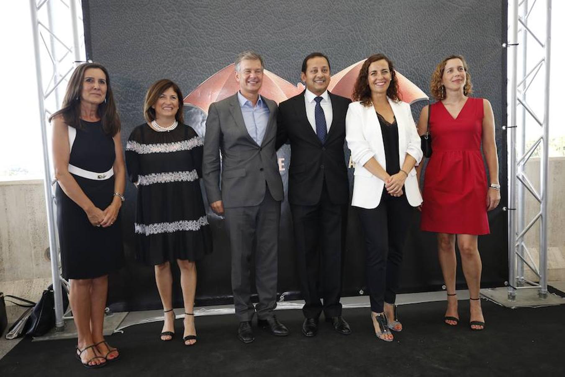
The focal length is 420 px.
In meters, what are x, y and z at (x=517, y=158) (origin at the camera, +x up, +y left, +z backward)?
(0.25, -1.99, -3.54)

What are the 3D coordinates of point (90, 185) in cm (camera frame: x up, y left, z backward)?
(2, 112, -246)

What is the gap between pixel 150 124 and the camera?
2699mm

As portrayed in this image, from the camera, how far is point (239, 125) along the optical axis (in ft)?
8.79

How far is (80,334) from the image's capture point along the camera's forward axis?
253 cm

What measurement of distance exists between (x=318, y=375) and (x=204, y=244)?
106 centimetres

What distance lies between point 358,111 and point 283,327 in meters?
1.51

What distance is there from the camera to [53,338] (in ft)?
9.70

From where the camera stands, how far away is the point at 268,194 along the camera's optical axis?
2756 millimetres

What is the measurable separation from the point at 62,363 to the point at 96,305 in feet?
1.35

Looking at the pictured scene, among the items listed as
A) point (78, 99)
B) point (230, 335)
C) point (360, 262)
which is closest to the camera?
point (78, 99)

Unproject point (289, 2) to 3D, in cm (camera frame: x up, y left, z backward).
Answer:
(151, -6, -340)

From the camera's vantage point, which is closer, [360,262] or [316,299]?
[316,299]

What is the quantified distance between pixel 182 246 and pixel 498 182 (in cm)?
222

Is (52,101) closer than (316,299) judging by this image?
No

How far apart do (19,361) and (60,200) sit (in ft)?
3.63

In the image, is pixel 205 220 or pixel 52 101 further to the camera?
pixel 52 101

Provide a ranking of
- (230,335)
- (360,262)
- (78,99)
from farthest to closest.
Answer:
(360,262) → (230,335) → (78,99)

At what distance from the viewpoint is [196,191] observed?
2.73 meters

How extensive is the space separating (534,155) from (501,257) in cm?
109

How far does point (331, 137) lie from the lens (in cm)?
265

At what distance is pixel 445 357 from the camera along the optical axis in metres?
2.45

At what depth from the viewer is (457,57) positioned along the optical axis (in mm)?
2826
